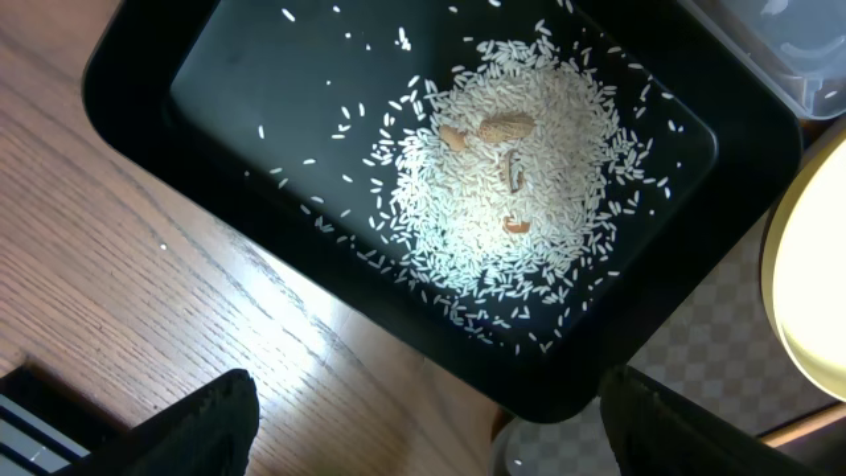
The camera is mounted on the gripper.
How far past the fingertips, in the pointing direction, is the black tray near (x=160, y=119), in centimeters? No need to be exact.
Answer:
Approximately 15 cm.
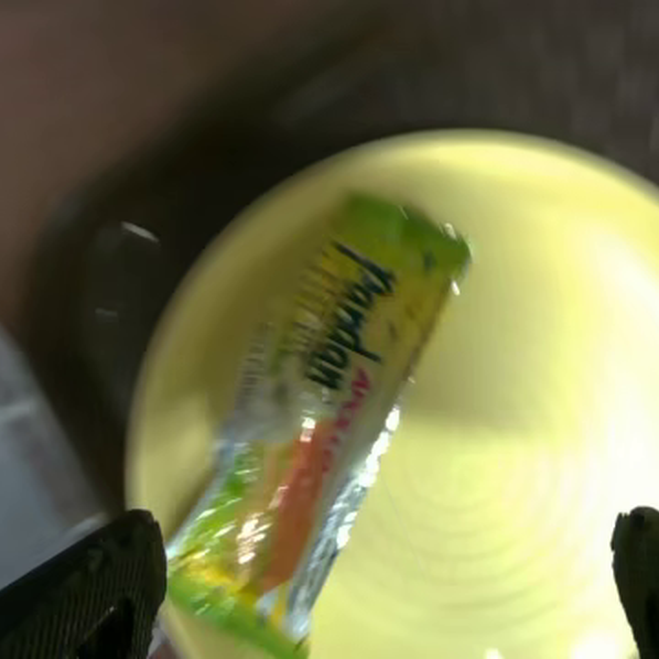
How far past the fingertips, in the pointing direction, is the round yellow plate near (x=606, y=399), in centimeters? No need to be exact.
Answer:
Approximately 8 cm.
